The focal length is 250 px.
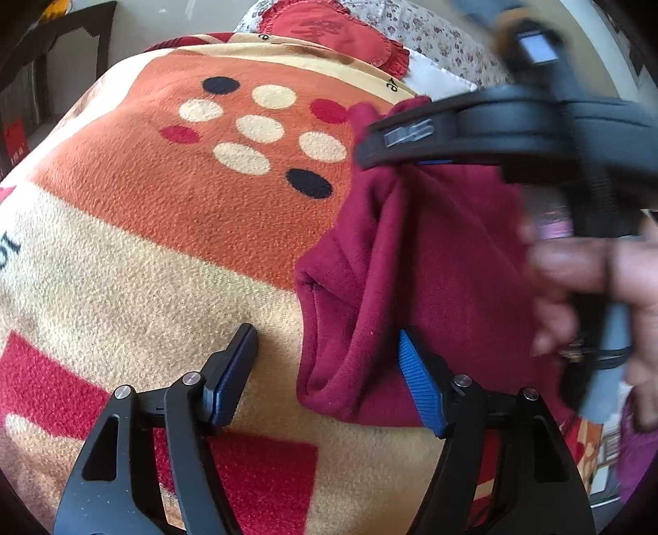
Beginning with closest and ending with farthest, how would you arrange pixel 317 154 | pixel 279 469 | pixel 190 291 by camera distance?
pixel 279 469 → pixel 190 291 → pixel 317 154

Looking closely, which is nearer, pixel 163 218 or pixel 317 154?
pixel 163 218

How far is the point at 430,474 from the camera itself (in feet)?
0.325

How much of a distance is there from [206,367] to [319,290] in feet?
0.215

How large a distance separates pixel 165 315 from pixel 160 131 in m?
0.137

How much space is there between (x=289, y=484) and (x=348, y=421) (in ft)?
0.137

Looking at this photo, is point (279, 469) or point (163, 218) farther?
point (163, 218)

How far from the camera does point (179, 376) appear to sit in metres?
0.089

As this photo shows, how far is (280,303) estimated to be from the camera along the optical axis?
0.417 feet

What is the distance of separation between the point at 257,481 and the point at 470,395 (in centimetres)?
9.1

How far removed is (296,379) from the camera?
0.110 metres

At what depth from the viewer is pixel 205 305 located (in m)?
0.110

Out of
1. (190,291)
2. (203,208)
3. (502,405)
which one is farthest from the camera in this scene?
(203,208)

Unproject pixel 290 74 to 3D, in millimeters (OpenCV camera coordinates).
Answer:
(-37, -204, 206)

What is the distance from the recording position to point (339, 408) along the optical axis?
0.096 meters

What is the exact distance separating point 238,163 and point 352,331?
0.130m

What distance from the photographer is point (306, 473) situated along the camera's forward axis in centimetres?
8.6

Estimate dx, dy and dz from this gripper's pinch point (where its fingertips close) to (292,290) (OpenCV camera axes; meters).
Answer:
(-0.017, -0.023, 0.003)

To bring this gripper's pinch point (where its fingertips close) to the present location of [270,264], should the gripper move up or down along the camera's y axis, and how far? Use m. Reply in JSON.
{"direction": "up", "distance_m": 0.037}

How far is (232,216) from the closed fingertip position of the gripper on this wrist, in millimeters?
84

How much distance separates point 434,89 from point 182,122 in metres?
0.717

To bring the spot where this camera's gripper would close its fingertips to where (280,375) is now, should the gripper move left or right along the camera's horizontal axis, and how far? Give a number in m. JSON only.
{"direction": "left", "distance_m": 0.020}

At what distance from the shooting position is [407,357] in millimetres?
100

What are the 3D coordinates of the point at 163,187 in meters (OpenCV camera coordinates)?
(-0.096, -0.048, 0.122)

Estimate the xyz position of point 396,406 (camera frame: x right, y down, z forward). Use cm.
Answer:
(3.3, 6.3, 10.1)

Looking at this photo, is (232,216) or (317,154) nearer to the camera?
(232,216)

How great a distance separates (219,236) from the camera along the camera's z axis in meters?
0.128
